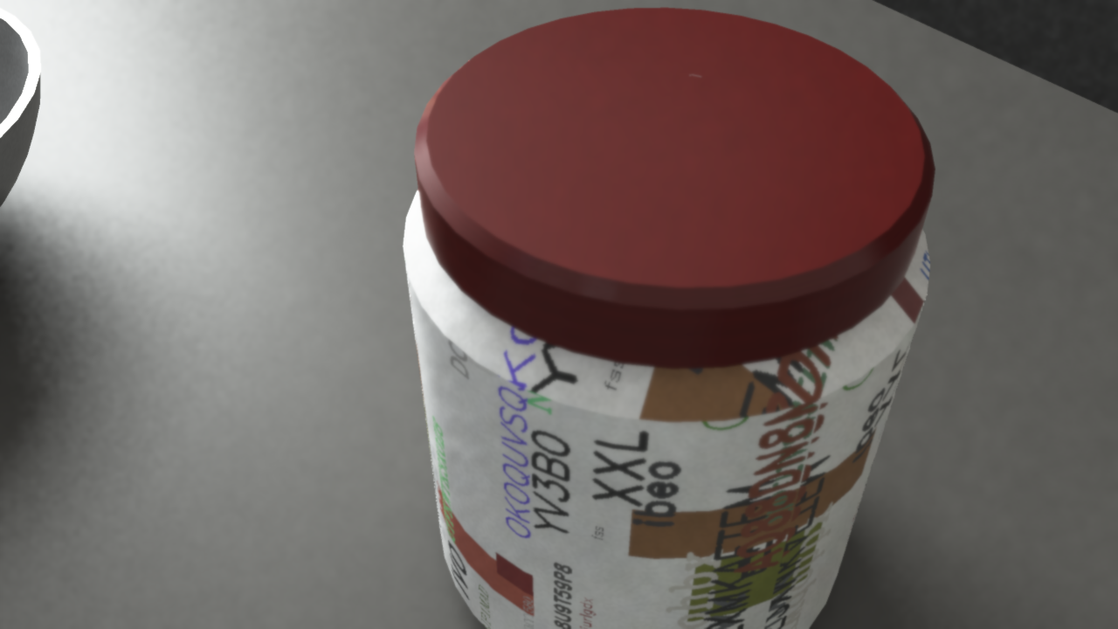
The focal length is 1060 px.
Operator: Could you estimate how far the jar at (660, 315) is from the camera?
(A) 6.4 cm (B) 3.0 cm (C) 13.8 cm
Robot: C
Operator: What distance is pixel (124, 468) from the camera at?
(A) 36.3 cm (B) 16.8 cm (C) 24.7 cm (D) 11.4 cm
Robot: C
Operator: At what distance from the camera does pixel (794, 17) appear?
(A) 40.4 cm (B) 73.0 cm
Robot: A
